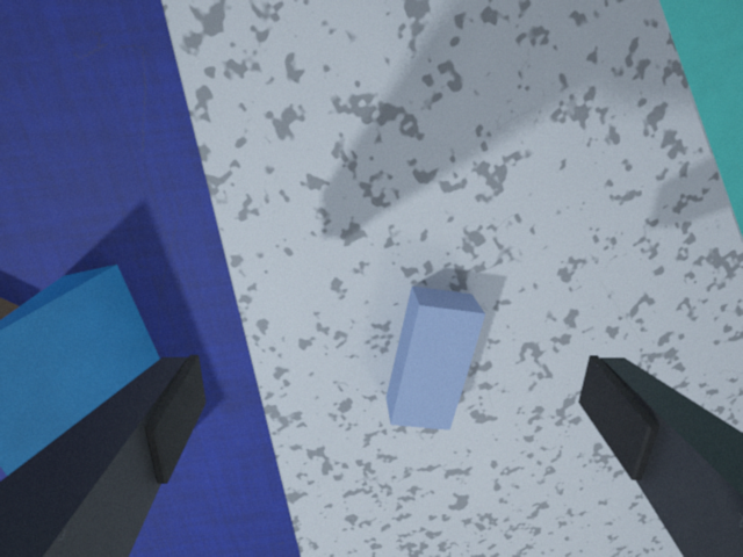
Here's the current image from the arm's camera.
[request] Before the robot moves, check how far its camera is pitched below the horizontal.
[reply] 67 deg.
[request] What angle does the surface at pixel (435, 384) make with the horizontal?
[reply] 0 deg.
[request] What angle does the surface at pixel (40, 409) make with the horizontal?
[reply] 71 deg.
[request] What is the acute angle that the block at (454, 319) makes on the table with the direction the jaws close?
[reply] 81 deg.
